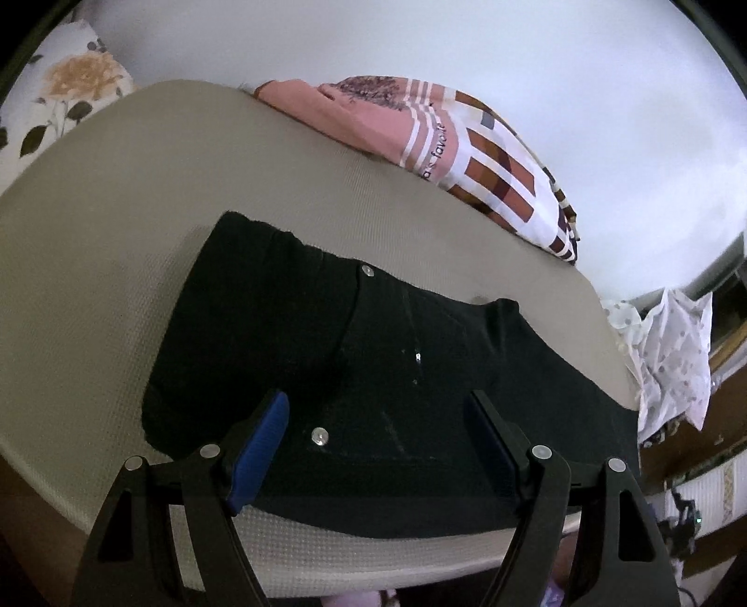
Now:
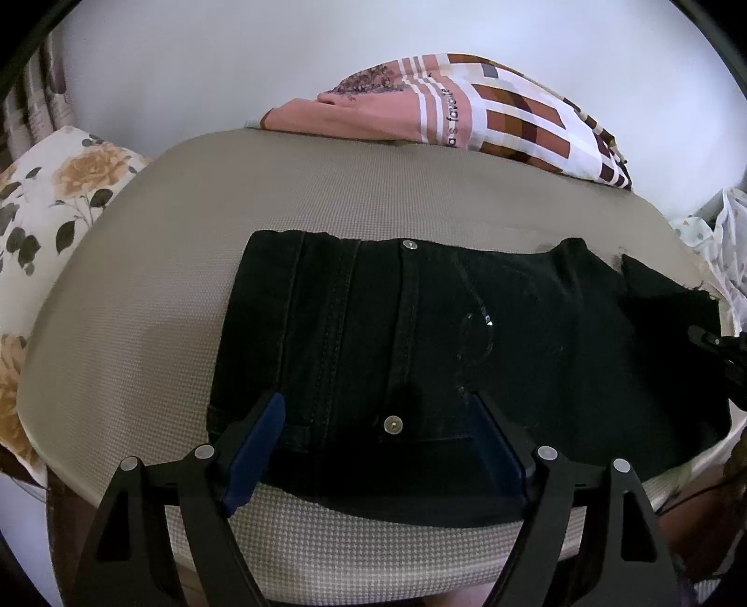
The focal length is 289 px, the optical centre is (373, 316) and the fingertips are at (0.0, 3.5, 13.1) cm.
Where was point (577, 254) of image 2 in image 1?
[510, 315]
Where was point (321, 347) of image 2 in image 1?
[269, 349]
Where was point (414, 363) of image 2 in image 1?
[350, 383]
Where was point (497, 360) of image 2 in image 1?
[423, 396]
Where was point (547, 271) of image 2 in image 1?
[479, 325]
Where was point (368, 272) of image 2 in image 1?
[326, 286]
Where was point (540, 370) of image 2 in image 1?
[455, 412]
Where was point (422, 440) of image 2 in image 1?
[345, 454]
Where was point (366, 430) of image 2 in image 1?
[297, 436]
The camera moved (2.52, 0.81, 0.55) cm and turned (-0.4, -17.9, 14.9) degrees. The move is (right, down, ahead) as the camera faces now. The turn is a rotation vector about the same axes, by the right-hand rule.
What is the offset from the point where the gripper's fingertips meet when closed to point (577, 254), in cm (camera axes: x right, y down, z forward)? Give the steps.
Same point in image 1: (510, 315)
Lens distortion: too large to triangulate
Depth ≈ 23.0 cm
Right of the camera ≈ 20.3 cm
Down from the camera ≈ -6.2 cm
From the fingertips = (right, down, depth) − fingertips = (20.3, -6.2, 23.0) − (0.0, 3.5, 13.1) = (20.3, -9.7, 9.9) cm
If I closed now, would that point be between the fingertips? no
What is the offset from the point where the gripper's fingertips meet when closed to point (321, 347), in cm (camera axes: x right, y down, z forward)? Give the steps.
Same point in image 1: (269, 349)
Lens distortion: small
Without the rotation = (269, 349) rotated by (0.4, 17.9, -14.9) degrees = (373, 358)
Parallax in x = 373 − 321 = 52 px
Pixels from centre = 373 − 373 = 0 px
Depth = (focal length × move right − pixels from centre × move ahead) / parallax = (289 × 2.52 − 0 × 0.55) / 52 = (728.28 − 0) / 52 = 728.28 / 52 = 14.0 cm
Right of the camera = (x − centre x) × depth / focal length = (321 − 373) × 14.0 / 289 = -2.5 cm
Down from the camera = (y − centre y) × depth / focal length = (347 − 316) × 14.0 / 289 = 1.5 cm
From the fingertips = (right, down, depth) − fingertips = (-2.5, 1.5, 14.0) − (0.0, 3.5, 13.1) = (-2.5, -2.0, 0.9) cm
If I closed now, would that point be between the fingertips? maybe
